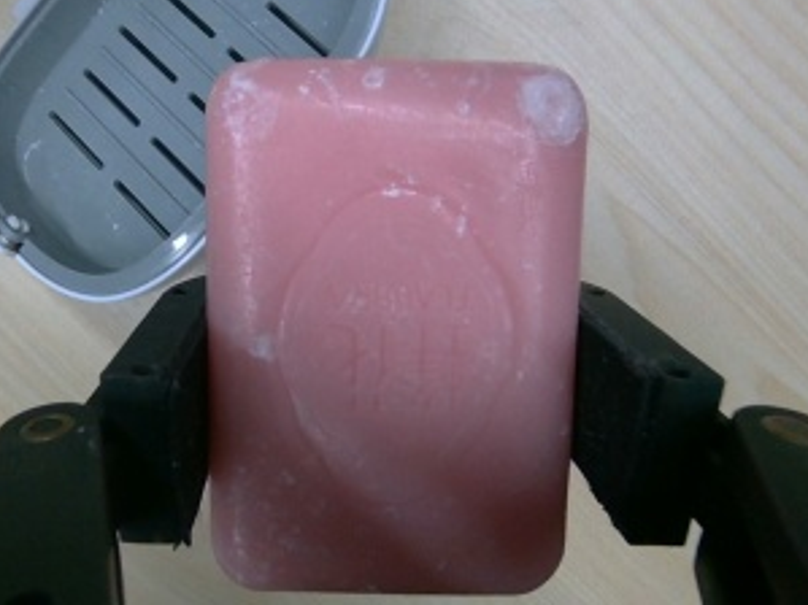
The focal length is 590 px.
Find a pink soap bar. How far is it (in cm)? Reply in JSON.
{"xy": [398, 166], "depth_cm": 7.1}
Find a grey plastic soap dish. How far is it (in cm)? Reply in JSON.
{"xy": [79, 47], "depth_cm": 17.2}
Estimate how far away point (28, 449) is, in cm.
6.3
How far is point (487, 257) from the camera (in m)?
0.073
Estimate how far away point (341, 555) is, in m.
0.080
